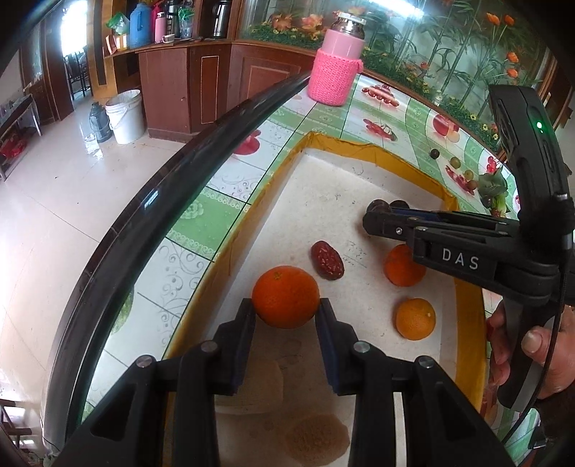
[request] If the camera were focused on the pink bottle at (340, 61), would switching to the orange at (286, 296) mean focusing nearer?
[reply] Yes
[request] Towing the orange at (286, 296) and the red date away from the lens together, is the red date the trailing one?
[reply] No
[request] If the gripper always grabs whichever remaining object is closest to the camera, would it grab the pink bottle at (340, 61) later than the red date?
[reply] Yes
